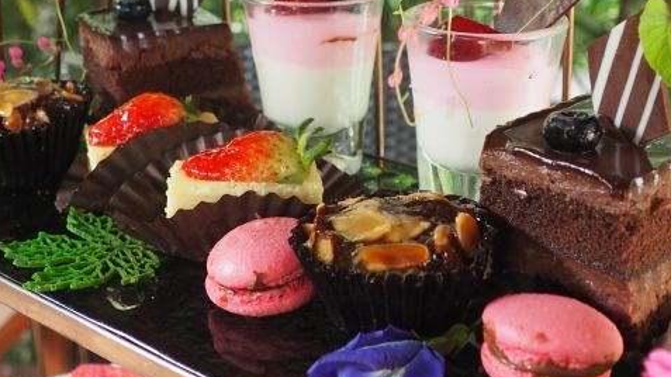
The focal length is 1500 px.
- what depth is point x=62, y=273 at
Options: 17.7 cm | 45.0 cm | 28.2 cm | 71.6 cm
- 45.0 cm
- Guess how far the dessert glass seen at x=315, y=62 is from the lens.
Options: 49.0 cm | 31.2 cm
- 49.0 cm
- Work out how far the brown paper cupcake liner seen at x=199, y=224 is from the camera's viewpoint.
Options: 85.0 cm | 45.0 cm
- 45.0 cm
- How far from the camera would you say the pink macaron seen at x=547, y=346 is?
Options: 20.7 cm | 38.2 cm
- 38.2 cm
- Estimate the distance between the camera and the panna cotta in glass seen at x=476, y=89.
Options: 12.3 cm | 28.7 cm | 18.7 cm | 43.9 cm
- 43.9 cm
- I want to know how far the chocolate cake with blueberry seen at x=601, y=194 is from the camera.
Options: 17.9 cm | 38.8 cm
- 38.8 cm
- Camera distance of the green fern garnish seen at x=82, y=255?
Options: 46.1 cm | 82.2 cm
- 46.1 cm
